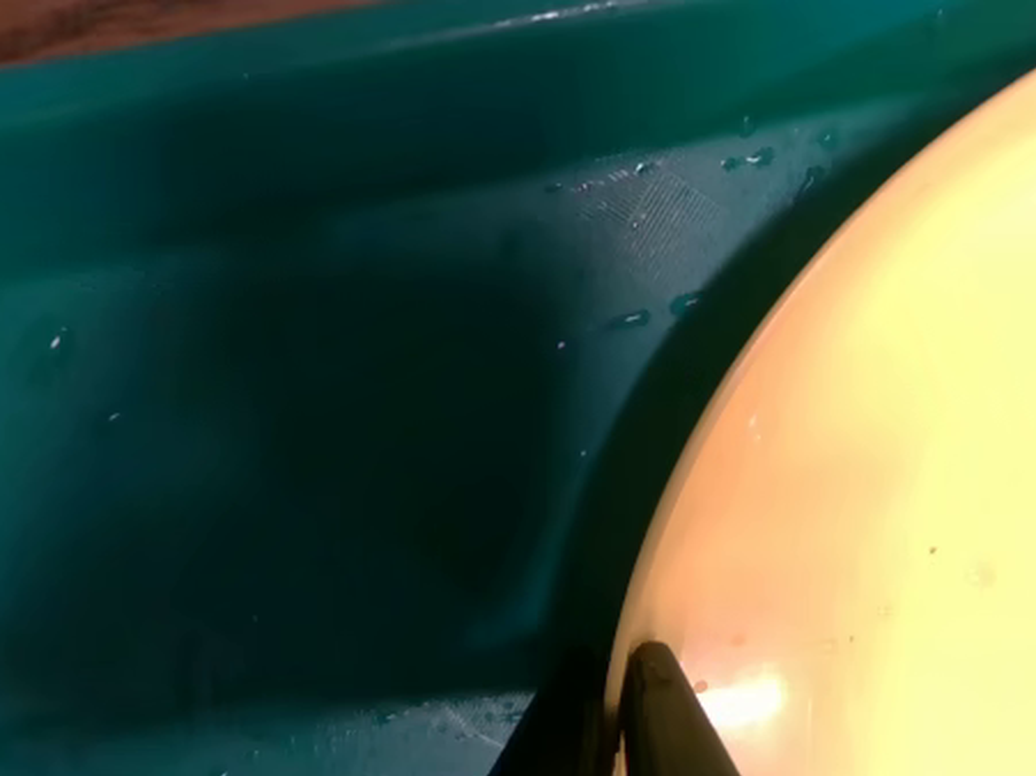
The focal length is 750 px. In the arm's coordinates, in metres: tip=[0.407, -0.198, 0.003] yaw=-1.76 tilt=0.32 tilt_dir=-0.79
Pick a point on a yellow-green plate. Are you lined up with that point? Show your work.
Yellow-green plate: pixel (1025, 460)
Where the gripper would land: (601, 661)
Error right in the image ≈ 0.058 m
Error up in the image ≈ 0.025 m
Image right, in the arm's axes = (cos(yaw), sin(yaw)) = (cos(-1.76), sin(-1.76)) = (-0.188, -0.982)
Image up, in the arm's axes = (-sin(yaw), cos(yaw)) = (0.982, -0.188)
Move = error right × image right + error up × image up = 0.058 × (-0.188, -0.982) + 0.025 × (0.982, -0.188) = (0.014, -0.062) m
Goal = tip + move = (0.407, -0.198) + (0.014, -0.062) = (0.421, -0.260) m
Distance to move = √(0.014² + (-0.062)²) = 0.064 m
Lined up (within 0.02 m)? 0.064 ≥ 0.02, so no
